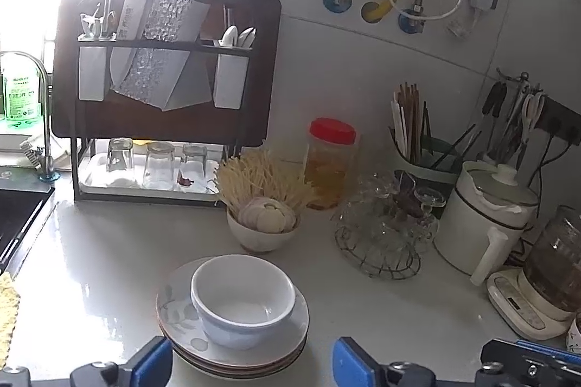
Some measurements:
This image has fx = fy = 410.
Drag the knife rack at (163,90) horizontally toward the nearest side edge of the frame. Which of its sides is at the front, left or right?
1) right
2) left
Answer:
2) left
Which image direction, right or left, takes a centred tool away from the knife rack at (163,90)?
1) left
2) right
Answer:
2) right
